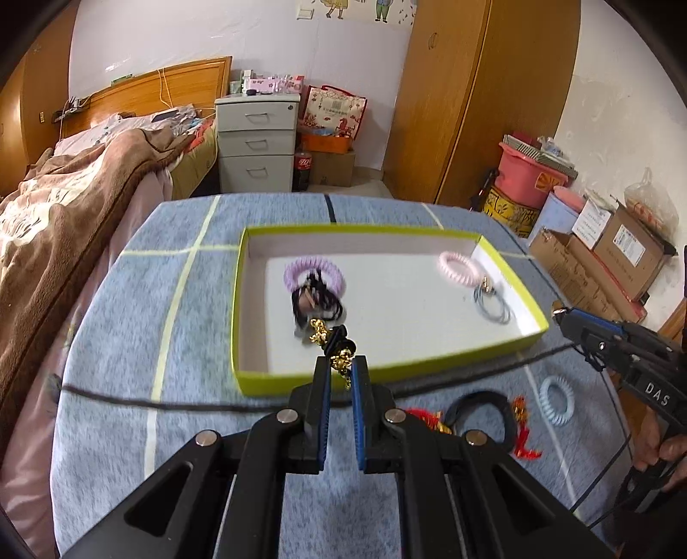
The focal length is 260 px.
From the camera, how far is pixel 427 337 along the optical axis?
21.2 centimetres

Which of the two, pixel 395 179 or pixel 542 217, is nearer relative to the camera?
pixel 542 217

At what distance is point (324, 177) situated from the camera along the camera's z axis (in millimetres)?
1499

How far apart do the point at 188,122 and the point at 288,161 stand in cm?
62.0

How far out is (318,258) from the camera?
250 mm

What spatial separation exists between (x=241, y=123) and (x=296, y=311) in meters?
1.19

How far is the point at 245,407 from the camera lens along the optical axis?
0.15 m

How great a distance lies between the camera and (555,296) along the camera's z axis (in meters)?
0.29

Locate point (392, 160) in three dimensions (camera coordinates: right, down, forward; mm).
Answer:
(336, -856, 1495)

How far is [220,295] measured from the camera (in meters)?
0.21

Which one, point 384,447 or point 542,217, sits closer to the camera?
point 384,447

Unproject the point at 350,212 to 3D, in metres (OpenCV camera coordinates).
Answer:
(0.014, -0.108, 0.331)

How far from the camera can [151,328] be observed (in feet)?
0.57

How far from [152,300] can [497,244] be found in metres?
0.45

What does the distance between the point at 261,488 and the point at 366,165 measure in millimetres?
1903

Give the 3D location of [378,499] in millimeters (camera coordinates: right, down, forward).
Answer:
(23, 121, 122)

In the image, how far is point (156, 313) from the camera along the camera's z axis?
0.18 meters

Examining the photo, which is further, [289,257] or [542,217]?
[542,217]

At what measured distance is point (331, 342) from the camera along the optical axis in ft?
0.44

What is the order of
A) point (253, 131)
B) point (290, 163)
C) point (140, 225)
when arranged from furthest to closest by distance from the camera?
point (290, 163)
point (253, 131)
point (140, 225)

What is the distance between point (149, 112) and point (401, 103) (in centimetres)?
157.1

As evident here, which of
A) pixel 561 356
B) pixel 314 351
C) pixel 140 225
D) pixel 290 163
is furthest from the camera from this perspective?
pixel 290 163

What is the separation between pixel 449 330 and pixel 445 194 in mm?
1002
